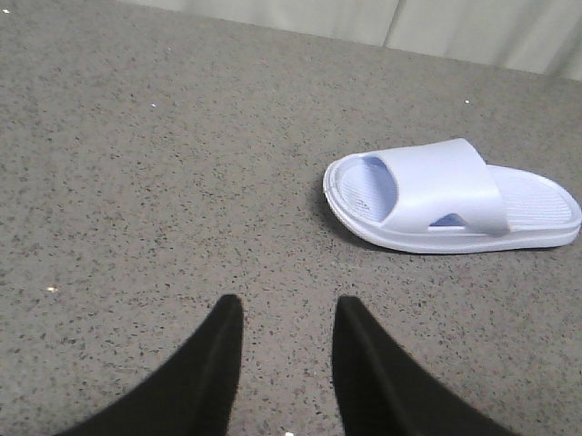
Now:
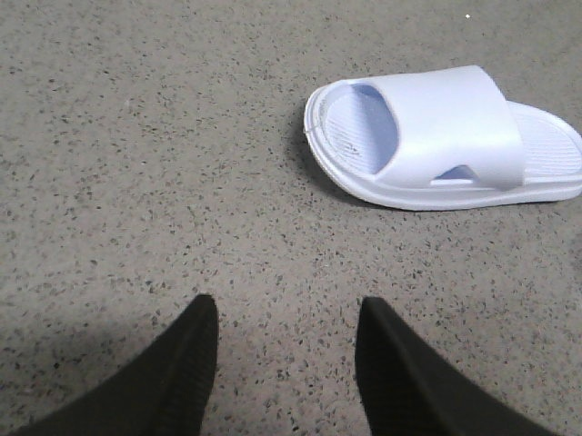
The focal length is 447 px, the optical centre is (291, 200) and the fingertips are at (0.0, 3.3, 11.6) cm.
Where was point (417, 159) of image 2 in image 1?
[414, 209]
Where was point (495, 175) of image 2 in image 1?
[482, 222]
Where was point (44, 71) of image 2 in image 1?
[133, 156]
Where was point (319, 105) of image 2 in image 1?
[334, 172]
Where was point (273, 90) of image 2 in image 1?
[300, 164]
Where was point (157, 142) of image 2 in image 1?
[213, 203]
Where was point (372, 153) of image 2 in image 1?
[379, 207]
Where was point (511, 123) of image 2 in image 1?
[490, 179]
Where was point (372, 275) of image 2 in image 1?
[382, 303]
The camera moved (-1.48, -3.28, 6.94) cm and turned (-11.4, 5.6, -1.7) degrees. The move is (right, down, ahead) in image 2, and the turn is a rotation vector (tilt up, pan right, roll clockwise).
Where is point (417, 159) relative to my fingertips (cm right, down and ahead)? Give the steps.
In image 1: (414, 209)
Lens distortion: small
Corrected for the turn = (414, 209) rotated by (11.4, -5.6, 1.7) degrees = (370, 123)
Disparity in x = 370 - 417 = -47 px
Pixels from centre = 370 - 291 = 79 px
Depth = (focal length * move right - pixels from centre * move ahead) / disparity = (447 * (-1.48) - 79 * 6.94) / (-47) = (-661.56 - 548.26) / (-47) = -1209.82 / (-47) = 25.7 cm
Right of the camera = (x - centre x) * depth / focal length = (417 - 291) * 25.7 / 447 = 7.2 cm
Down from the camera = (y - centre y) * depth / focal length = (159 - 200) * 25.7 / 447 = -2.4 cm
From the fingertips = (right, down, depth) - fingertips = (7.2, -2.4, 25.7) - (0.0, 3.3, 11.6) = (7.2, -5.7, 14.1) cm
If I closed now, would that point be between the fingertips? no
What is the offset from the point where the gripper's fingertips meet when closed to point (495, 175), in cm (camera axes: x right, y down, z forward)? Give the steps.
In image 1: (482, 222)
Lens distortion: small
Corrected for the turn = (482, 222) rotated by (11.4, -5.6, 1.7) degrees = (434, 138)
Disparity in x = 434 - 495 = -61 px
Pixels from centre = 434 - 291 = 143 px
Depth = (focal length * move right - pixels from centre * move ahead) / disparity = (447 * (-1.48) - 143 * 6.94) / (-61) = (-661.56 - 992.42) / (-61) = -1653.98 / (-61) = 27.1 cm
Right of the camera = (x - centre x) * depth / focal length = (495 - 291) * 27.1 / 447 = 12.4 cm
Down from the camera = (y - centre y) * depth / focal length = (175 - 200) * 27.1 / 447 = -1.5 cm
From the fingertips = (right, down, depth) - fingertips = (12.4, -1.5, 27.1) - (0.0, 3.3, 11.6) = (12.4, -4.8, 15.5) cm
If I closed now, would that point be between the fingertips? no
